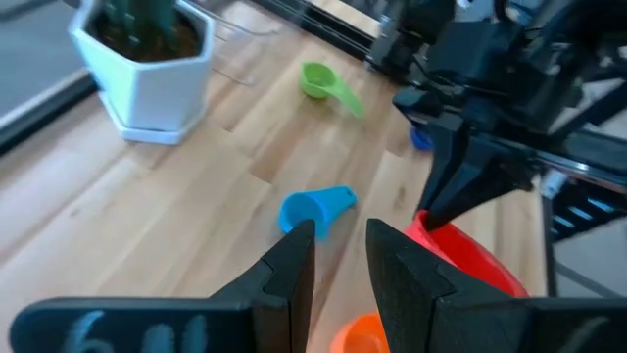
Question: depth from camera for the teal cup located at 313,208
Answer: 0.421 m

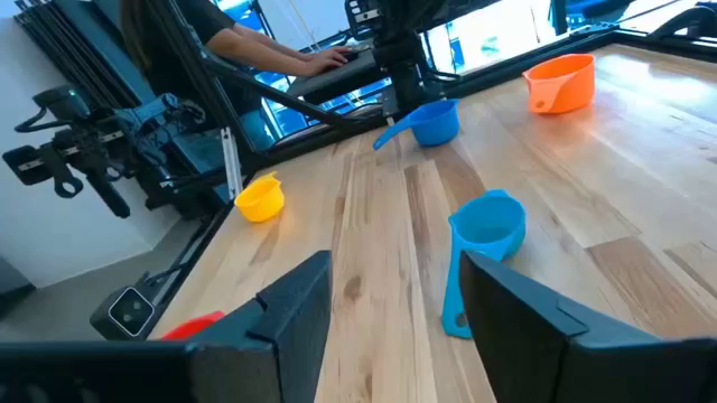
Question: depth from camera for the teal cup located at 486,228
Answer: 0.323 m

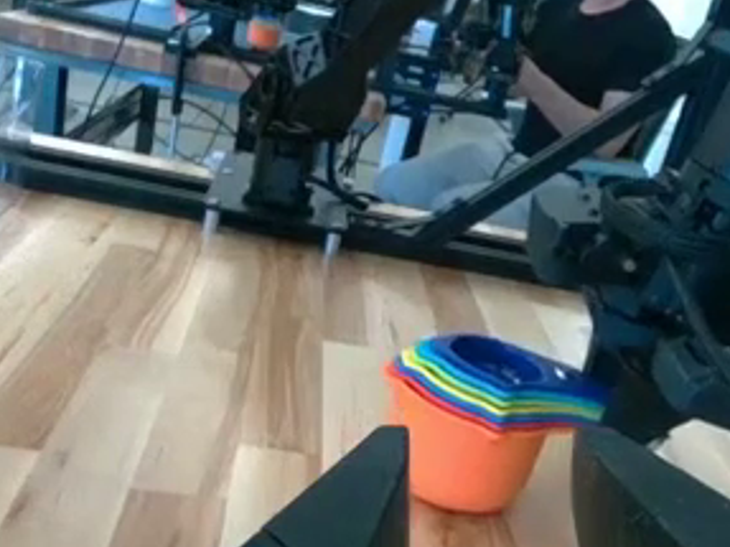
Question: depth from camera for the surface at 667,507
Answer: 0.077 m

